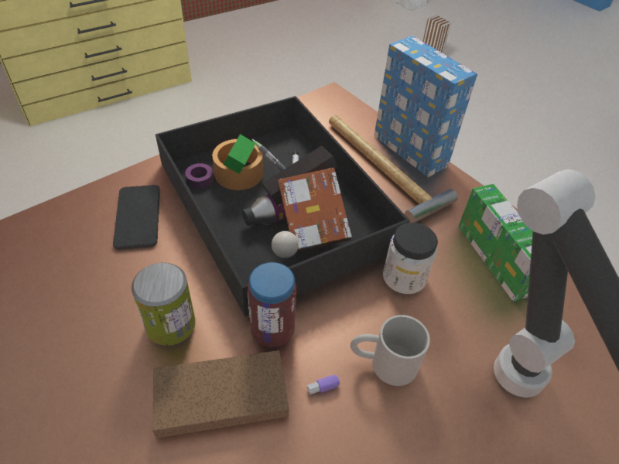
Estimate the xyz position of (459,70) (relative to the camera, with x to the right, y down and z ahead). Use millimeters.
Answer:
(265, -284, 915)

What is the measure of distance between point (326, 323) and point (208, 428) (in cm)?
23.1

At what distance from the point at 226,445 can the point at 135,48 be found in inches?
83.93

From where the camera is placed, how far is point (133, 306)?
31.83 inches

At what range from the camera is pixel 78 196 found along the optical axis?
0.965 meters

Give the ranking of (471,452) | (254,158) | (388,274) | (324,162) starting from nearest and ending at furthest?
(471,452)
(388,274)
(324,162)
(254,158)

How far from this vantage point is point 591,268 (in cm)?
55.3

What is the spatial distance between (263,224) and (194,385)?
1.079 feet

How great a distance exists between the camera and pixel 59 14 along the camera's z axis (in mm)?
2098

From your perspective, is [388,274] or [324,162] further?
[324,162]

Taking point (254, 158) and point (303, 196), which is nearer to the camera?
point (303, 196)

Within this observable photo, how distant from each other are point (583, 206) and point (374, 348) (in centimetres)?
35.6

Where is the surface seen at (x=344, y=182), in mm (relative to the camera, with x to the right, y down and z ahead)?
(68, -97, 1009)

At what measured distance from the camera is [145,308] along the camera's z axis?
0.693 metres

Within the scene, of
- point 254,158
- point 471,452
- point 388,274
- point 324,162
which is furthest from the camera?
point 254,158

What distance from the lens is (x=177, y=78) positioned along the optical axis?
257.8 centimetres

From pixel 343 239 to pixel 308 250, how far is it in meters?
0.076

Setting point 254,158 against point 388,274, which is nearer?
point 388,274

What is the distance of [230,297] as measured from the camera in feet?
2.717

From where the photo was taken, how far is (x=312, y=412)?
708 millimetres

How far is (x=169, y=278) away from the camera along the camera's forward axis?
0.712 metres

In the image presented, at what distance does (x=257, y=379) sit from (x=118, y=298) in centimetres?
27.0

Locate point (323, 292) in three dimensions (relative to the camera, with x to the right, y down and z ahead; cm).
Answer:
(2.2, 9.8, 84.2)
